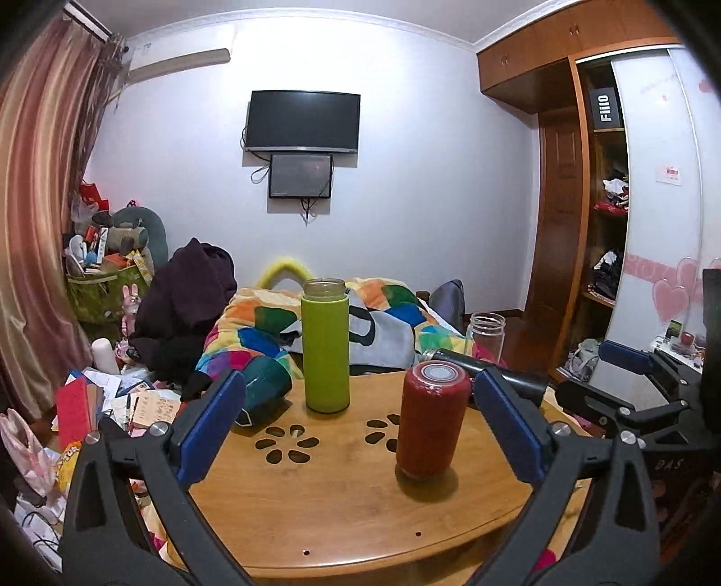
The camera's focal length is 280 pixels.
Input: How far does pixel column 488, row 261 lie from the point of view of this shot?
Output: 7.4 feet.
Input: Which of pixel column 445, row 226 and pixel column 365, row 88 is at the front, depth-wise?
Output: Pixel column 365, row 88.
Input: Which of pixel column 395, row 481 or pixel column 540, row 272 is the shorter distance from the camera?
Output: Pixel column 395, row 481.
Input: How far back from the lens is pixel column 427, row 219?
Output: 6.6 feet.
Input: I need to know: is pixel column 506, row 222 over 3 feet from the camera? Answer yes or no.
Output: Yes.
